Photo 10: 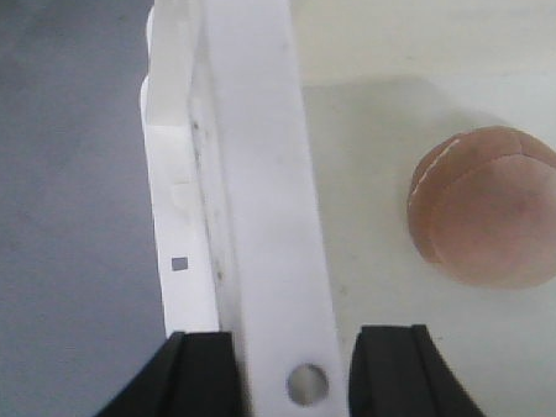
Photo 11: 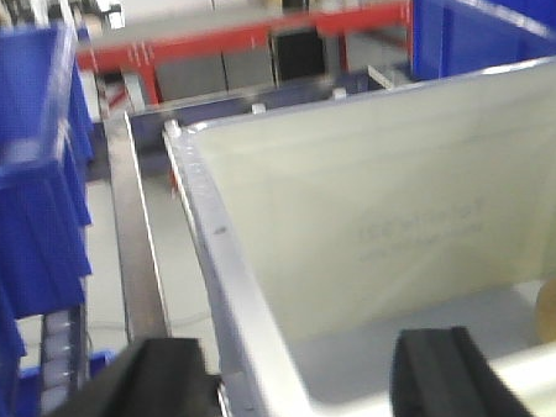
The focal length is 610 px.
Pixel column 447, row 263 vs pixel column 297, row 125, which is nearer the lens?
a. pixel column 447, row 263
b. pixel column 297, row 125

b. pixel column 297, row 125

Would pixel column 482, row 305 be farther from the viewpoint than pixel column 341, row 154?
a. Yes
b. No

a. Yes

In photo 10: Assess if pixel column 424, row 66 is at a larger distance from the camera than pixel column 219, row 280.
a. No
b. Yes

b. Yes

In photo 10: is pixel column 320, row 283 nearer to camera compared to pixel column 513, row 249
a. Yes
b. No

a. Yes

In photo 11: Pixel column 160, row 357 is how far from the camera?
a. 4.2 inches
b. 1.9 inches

a. 4.2 inches

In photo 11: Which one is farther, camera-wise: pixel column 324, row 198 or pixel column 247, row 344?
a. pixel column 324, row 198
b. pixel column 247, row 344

a. pixel column 324, row 198

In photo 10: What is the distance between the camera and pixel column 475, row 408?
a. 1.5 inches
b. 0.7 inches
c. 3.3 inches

c. 3.3 inches

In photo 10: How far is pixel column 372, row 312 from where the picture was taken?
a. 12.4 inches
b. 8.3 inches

a. 12.4 inches

